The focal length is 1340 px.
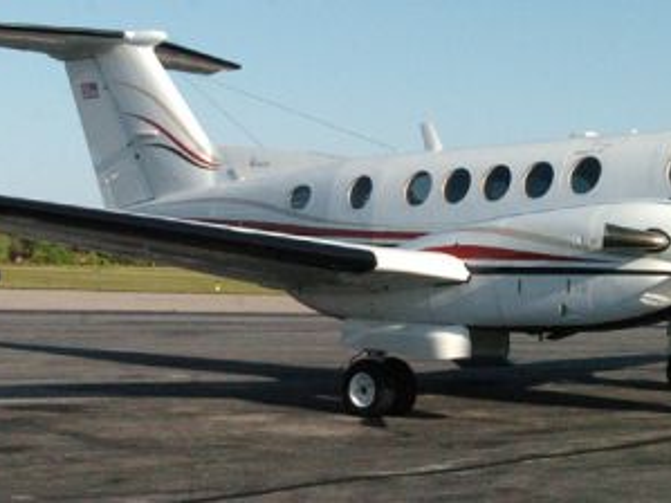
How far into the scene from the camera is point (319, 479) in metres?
9.17

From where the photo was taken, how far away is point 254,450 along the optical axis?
424 inches

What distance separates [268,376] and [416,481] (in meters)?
10.2

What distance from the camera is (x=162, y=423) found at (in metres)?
12.7

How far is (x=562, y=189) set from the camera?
45.5ft

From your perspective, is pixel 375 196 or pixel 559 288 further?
pixel 375 196

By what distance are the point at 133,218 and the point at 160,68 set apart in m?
6.59

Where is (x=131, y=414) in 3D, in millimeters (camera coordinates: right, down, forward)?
(-2059, 1642, 13535)

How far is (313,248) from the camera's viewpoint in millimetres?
12908

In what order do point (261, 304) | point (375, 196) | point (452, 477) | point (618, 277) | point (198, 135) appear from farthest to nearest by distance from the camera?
point (261, 304), point (198, 135), point (375, 196), point (618, 277), point (452, 477)

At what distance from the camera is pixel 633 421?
42.5ft

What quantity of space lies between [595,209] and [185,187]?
24.2 ft

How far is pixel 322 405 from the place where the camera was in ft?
48.4

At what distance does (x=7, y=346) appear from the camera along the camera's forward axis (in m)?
25.7

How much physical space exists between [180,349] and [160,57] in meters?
7.11

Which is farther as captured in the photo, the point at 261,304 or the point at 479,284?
the point at 261,304

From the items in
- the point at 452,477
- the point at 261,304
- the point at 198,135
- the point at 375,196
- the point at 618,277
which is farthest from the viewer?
the point at 261,304

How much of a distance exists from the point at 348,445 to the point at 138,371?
361 inches

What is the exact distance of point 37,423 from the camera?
12530mm

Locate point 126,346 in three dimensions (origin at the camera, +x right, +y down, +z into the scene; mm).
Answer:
(-4038, 1847, 25974)

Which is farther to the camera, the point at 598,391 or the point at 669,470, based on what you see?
the point at 598,391

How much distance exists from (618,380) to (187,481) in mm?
10535

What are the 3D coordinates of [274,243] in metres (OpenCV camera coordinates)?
(-0.59, -0.08, 12.96)
